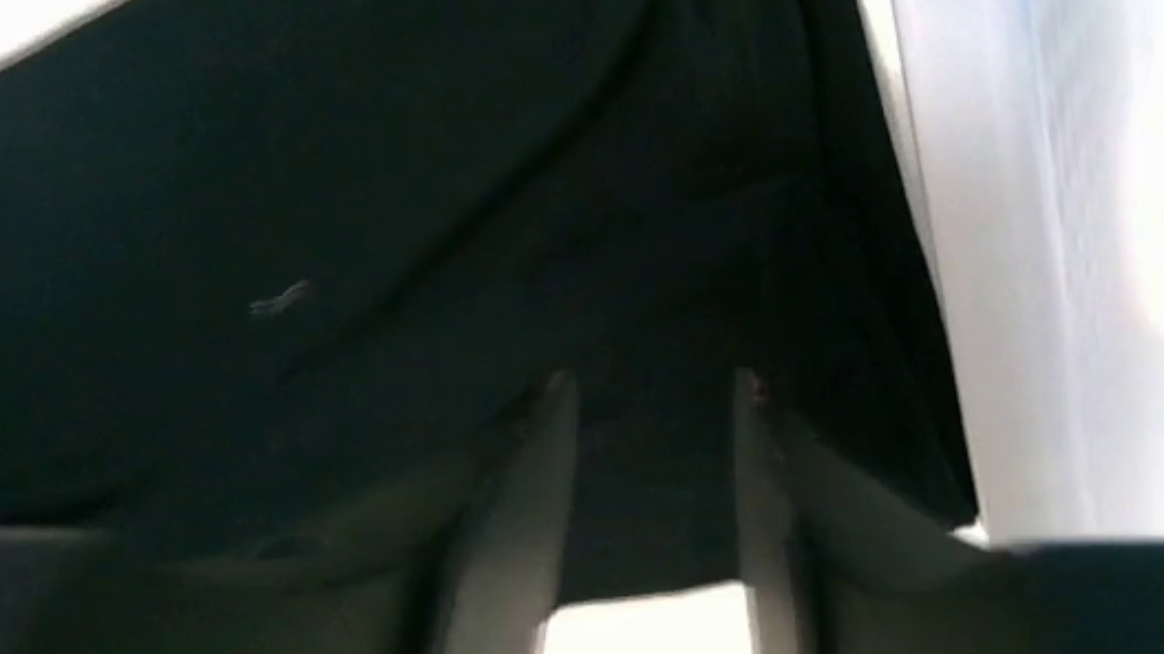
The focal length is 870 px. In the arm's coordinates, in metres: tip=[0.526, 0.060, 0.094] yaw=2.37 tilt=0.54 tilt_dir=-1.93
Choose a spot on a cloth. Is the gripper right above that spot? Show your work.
Cloth: pixel (524, 102)
Where the gripper would land: (735, 243)
Gap right in the image ≈ -0.054 m
Gap up in the image ≈ 0.033 m
Image right, in the arm's axes = (cos(yaw), sin(yaw)) = (cos(2.37), sin(2.37)) = (-0.717, 0.697)
Image up, in the arm's axes = (-sin(yaw), cos(yaw)) = (-0.697, -0.717)
Move = gap right · image right + gap up · image up = -0.054 · (-0.717, 0.697) + 0.033 · (-0.697, -0.717) = (0.016, -0.061) m
Target = tip + move = (0.526, 0.060) + (0.016, -0.061) = (0.542, -0.001) m
Length of the move = √(0.016² + (-0.061)²) = 0.063 m
Lined up (within 0.02 m)? 0.063 ≥ 0.02, so no
